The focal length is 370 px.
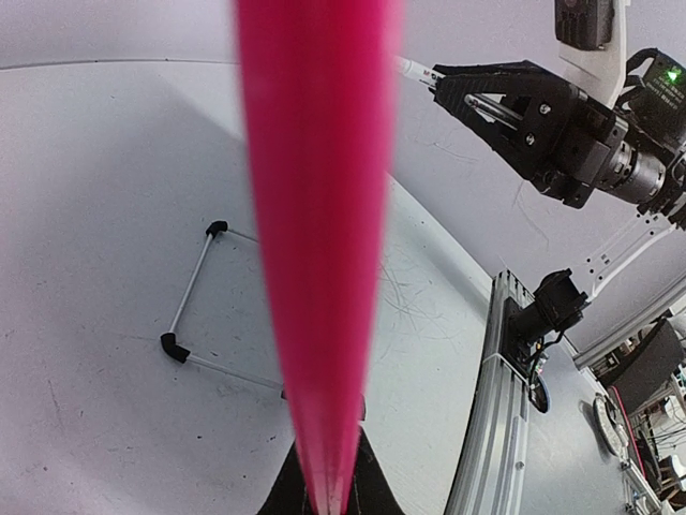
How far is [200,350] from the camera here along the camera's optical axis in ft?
0.879

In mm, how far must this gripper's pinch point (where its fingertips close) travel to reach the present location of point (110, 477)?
178

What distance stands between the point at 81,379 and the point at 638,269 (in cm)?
91.1

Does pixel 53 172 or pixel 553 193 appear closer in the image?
pixel 553 193

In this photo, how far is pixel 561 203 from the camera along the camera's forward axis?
24.87 inches

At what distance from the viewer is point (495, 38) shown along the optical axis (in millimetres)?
582

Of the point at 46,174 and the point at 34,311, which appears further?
the point at 46,174

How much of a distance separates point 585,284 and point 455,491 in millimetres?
373

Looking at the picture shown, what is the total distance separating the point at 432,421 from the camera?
0.350m

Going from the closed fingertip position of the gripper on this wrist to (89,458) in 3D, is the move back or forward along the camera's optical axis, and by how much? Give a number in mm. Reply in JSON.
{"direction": "forward", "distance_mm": 71}

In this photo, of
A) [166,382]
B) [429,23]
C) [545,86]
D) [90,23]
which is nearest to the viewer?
[545,86]

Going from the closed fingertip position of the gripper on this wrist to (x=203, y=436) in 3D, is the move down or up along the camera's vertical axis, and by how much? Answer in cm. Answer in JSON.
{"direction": "down", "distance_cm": 7.7}

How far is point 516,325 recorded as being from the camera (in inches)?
22.33

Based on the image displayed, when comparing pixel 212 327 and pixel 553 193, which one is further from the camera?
pixel 212 327

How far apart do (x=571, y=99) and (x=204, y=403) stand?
1.016 ft

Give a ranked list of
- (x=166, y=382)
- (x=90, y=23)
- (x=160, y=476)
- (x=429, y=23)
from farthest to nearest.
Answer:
(x=429, y=23) > (x=90, y=23) > (x=166, y=382) > (x=160, y=476)

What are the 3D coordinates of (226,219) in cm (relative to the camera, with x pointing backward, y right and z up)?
(-38.1, -11.5, 3.4)

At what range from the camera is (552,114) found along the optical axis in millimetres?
170

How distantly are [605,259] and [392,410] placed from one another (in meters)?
0.402

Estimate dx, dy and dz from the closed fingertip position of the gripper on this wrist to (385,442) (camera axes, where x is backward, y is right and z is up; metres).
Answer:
(-0.205, 0.046, -0.122)

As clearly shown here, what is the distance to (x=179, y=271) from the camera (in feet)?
0.994

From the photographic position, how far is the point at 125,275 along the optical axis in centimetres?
26.7

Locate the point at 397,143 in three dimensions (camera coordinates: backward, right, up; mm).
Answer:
(-750, 135, 229)

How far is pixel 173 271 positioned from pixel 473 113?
26.5 centimetres

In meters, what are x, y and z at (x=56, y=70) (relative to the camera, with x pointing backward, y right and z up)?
(-0.357, -0.381, 0.247)

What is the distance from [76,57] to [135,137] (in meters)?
0.219

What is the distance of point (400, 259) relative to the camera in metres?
0.535
